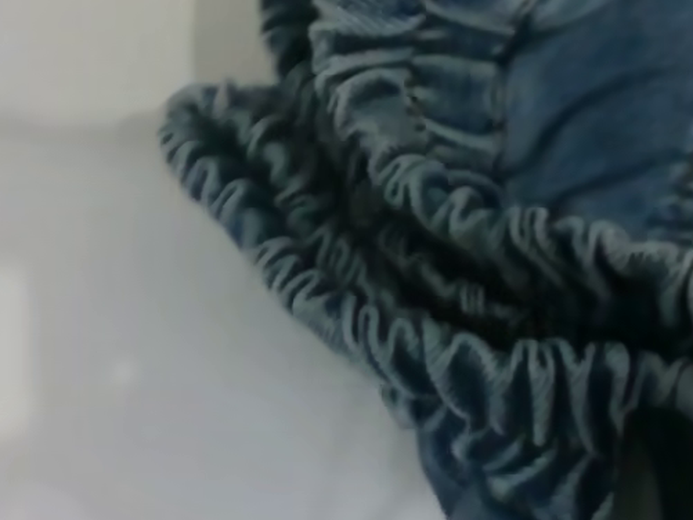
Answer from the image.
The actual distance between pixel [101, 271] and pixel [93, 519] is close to 5.7 centimetres.
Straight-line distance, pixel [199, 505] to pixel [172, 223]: 6.8 centimetres.
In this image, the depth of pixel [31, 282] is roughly 19.7 centimetres.
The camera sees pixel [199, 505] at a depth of 20.5 centimetres.
